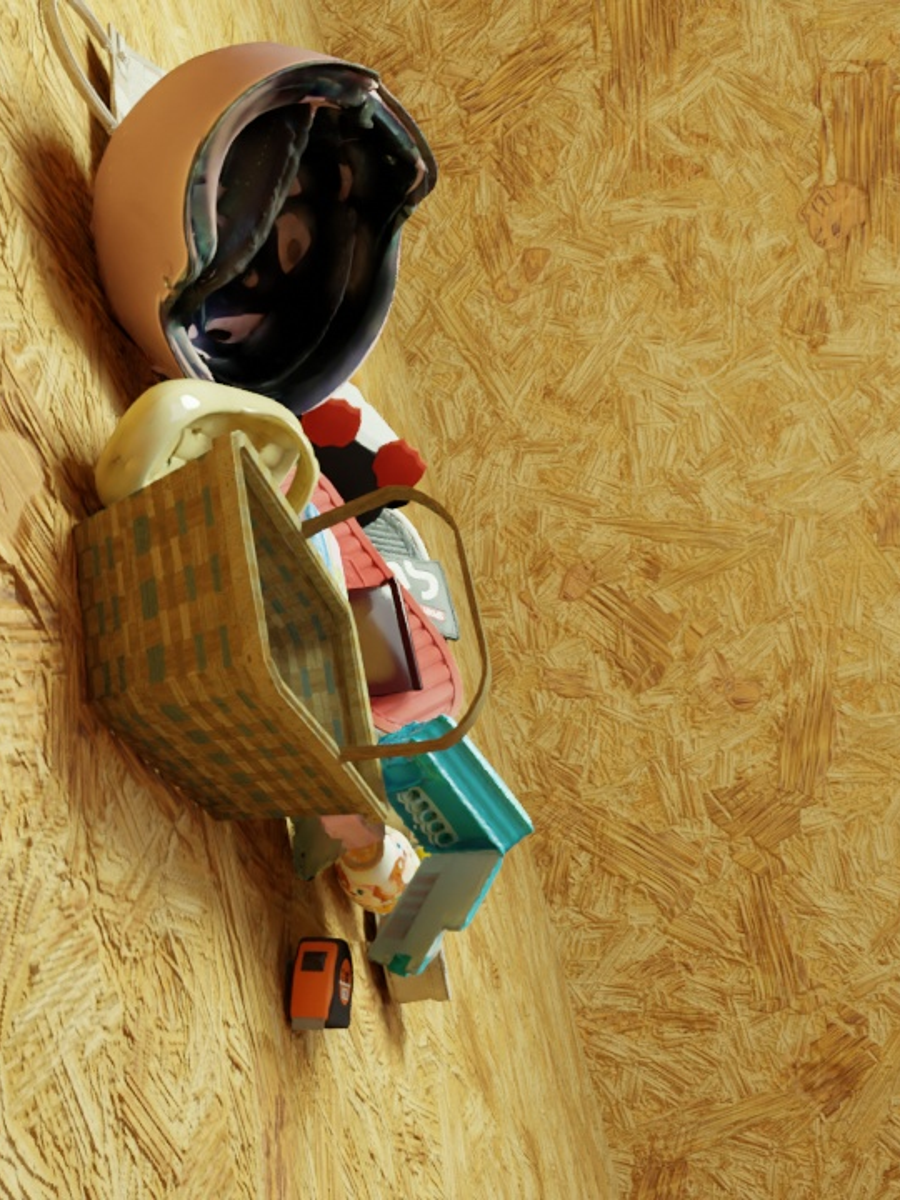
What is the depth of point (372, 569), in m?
1.186
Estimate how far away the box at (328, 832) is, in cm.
104.6
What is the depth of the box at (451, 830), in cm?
102.1
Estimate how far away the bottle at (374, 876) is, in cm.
118.2
